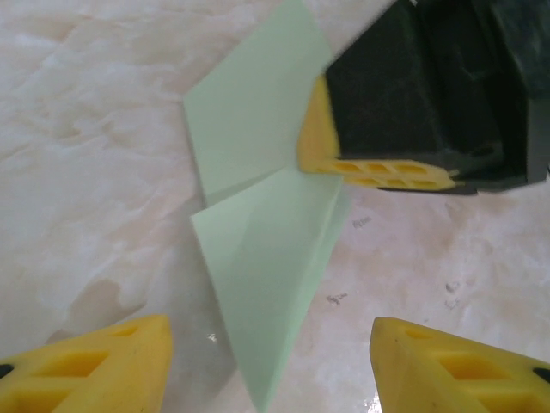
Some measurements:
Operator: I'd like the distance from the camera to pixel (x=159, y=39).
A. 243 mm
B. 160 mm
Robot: A. 243 mm
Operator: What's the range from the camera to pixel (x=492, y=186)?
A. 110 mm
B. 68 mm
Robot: A. 110 mm
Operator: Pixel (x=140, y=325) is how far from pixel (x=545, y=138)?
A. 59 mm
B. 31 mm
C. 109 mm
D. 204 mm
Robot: C. 109 mm
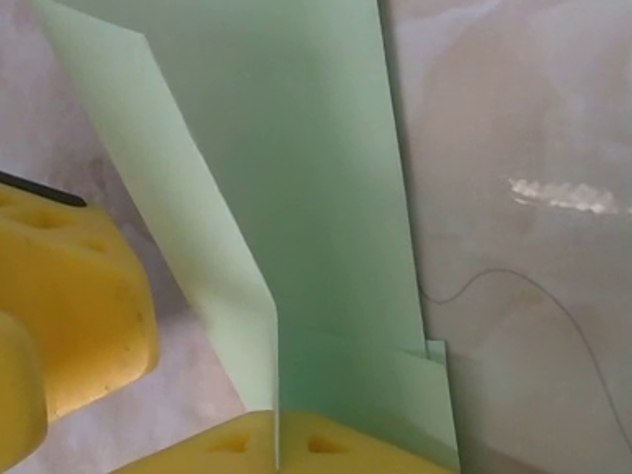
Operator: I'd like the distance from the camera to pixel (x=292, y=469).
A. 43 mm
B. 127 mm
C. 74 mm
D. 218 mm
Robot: C. 74 mm
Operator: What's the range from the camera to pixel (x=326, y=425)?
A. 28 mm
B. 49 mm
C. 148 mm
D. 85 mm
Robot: D. 85 mm
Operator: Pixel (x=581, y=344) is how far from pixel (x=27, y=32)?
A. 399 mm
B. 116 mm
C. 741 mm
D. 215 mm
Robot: D. 215 mm
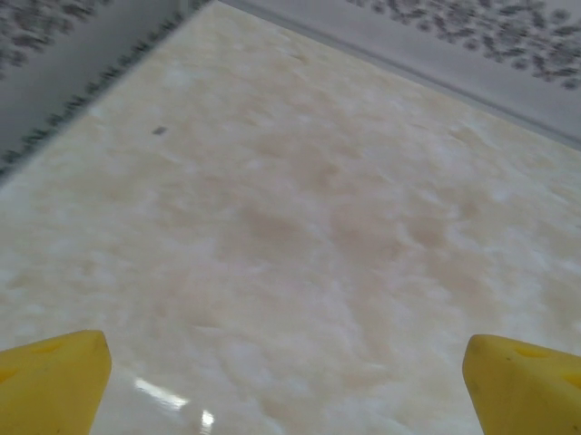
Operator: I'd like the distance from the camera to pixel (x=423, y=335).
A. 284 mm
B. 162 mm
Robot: A. 284 mm
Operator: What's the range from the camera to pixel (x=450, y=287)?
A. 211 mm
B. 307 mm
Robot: B. 307 mm
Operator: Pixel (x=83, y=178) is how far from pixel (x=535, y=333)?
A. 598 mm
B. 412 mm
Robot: B. 412 mm
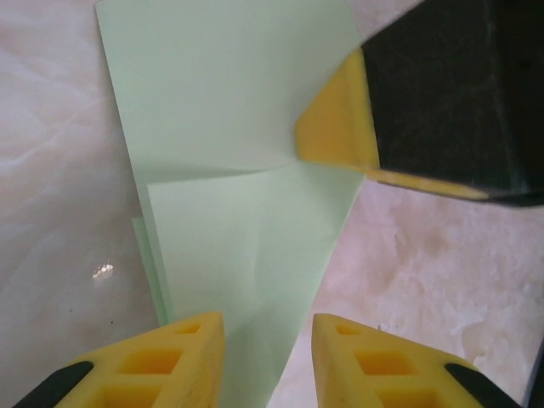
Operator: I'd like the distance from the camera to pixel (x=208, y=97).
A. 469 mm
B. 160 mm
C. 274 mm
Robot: B. 160 mm
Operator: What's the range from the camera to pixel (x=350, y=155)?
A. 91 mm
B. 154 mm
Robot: A. 91 mm
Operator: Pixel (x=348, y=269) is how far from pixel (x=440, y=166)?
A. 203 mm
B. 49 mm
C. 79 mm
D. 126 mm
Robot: D. 126 mm
